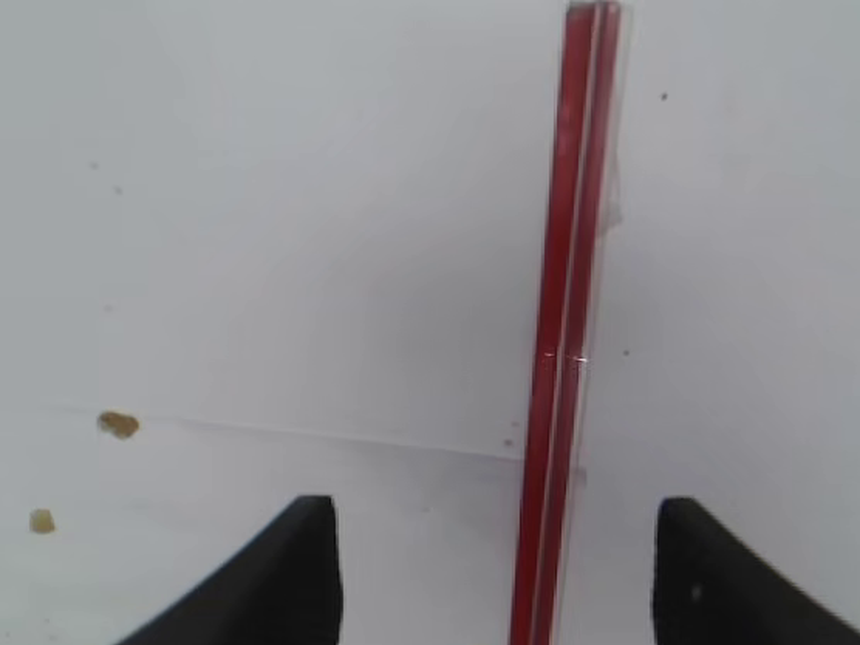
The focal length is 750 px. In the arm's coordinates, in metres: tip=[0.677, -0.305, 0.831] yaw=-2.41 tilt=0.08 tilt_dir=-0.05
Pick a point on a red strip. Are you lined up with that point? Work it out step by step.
Red strip: pixel (565, 389)
Going straight down, the gripper lands at: (511, 414)
Gap right in the image ≈ 0.012 m
Gap up in the image ≈ 0.006 m
Image right, in the arm's axes = (cos(yaw), sin(yaw)) = (cos(-2.41), sin(-2.41)) = (-0.744, -0.668)
Image up, in the arm's axes = (-sin(yaw), cos(yaw)) = (0.668, -0.744)
Move = gap right × image right + gap up × image up = 0.012 × (-0.744, -0.668) + 0.006 × (0.668, -0.744) = (-0.005, -0.012) m
Goal = tip + move = (0.677, -0.305) + (-0.005, -0.012) = (0.672, -0.317) m
Distance to move = √((-0.005)² + (-0.012)²) = 0.013 m
Lined up (within 0.02 m)? 0.013 < 0.02, so yes
